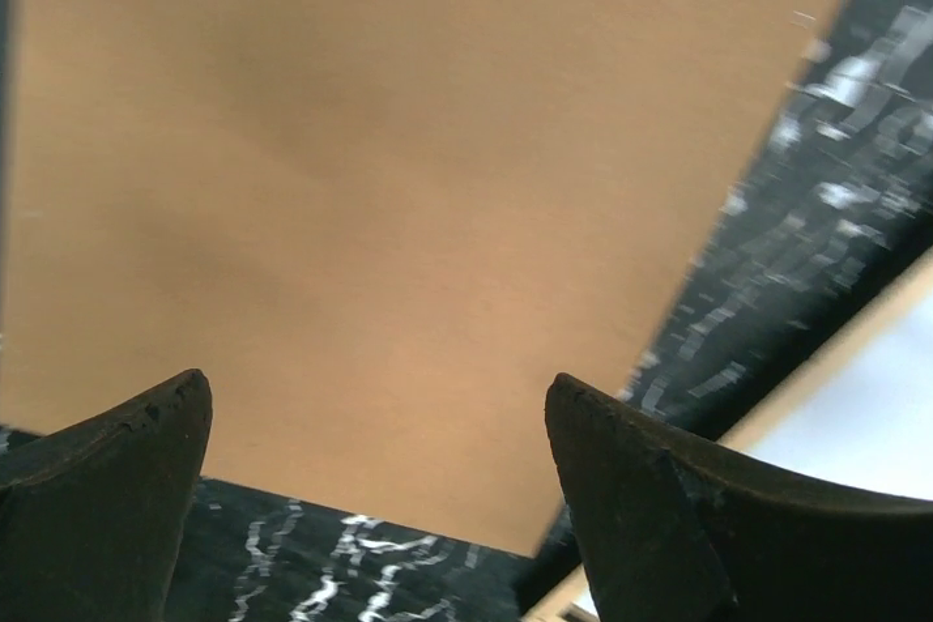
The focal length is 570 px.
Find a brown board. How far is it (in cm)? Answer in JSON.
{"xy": [362, 203], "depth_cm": 25.0}
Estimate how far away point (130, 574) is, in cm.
10.3
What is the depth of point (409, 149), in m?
0.24
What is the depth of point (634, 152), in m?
0.24
